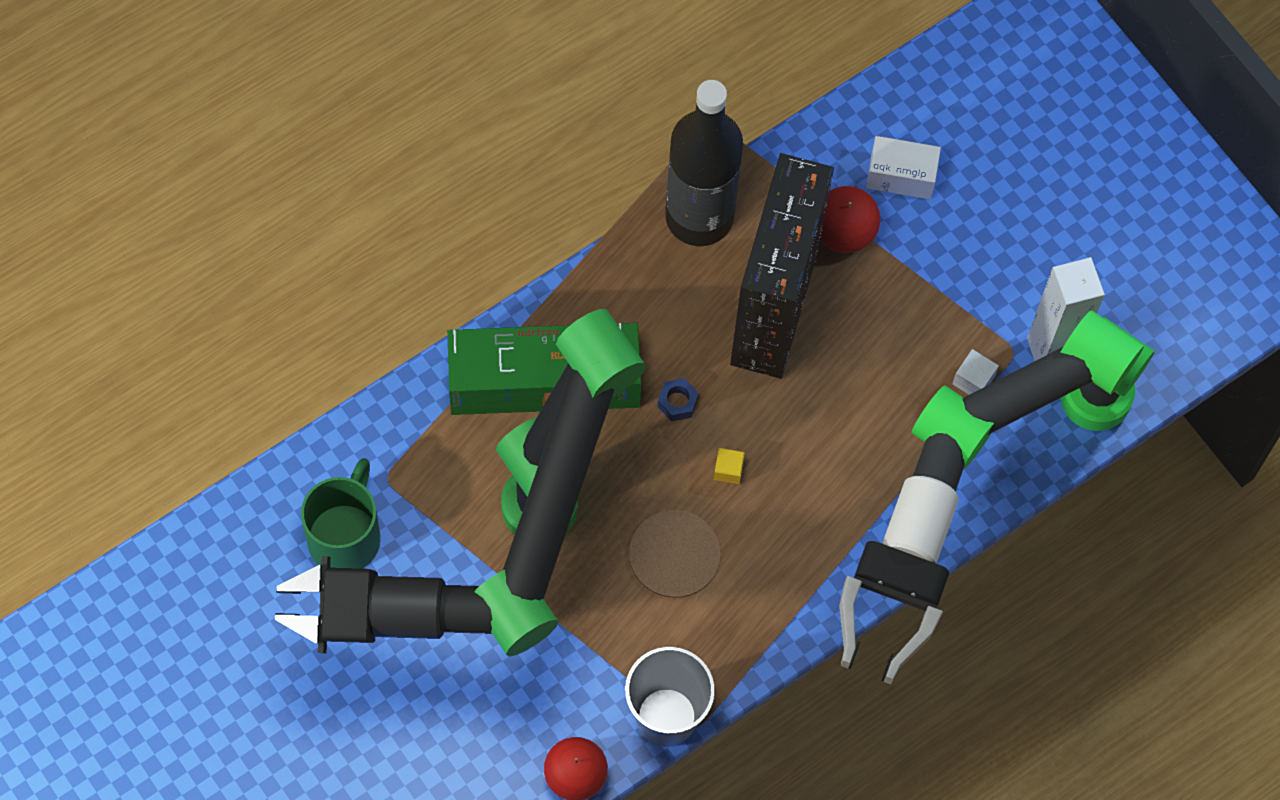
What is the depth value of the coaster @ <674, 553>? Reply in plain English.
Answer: It's roughly 11.1 ft from the lens.
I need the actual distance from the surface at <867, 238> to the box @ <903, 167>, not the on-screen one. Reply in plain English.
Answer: Roughly 0.3 ft in a straight line.
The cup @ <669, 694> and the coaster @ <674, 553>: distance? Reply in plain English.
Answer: Estimated: 0.5 ft.
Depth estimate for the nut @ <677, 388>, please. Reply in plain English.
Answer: I'd say 11.3 ft.
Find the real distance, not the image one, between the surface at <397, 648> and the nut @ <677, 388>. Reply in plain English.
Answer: Roughly 1.3 ft in a straight line.
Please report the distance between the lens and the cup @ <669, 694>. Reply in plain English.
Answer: 10.9 ft, roughly.
